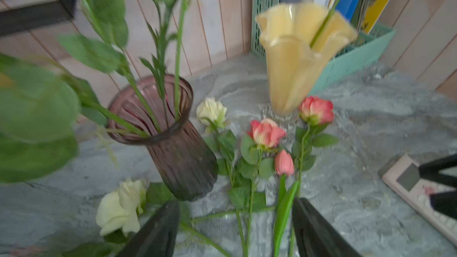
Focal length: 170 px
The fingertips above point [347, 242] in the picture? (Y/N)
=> Y.
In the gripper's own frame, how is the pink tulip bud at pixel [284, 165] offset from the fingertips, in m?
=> Go 0.093 m right, 0.149 m down and 0.181 m forward.
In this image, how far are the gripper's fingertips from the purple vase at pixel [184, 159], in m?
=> Estimated at 0.163 m.
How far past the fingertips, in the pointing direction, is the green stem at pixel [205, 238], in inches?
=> Roughly 3.9 in.
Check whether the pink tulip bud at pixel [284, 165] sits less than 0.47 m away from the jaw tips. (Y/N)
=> Y
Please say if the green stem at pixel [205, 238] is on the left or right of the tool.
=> Left, as far as I can tell.
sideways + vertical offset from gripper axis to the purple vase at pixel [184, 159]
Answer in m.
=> Aligning the claw with the purple vase at pixel [184, 159] in the end effector's frame takes 0.071 m left and 0.082 m down.
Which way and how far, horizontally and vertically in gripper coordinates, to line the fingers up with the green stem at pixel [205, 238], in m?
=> In the gripper's frame, pointing the fingers straight at the green stem at pixel [205, 238] calls for a shift of 0.050 m left and 0.222 m down.
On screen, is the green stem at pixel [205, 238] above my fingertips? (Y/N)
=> N.
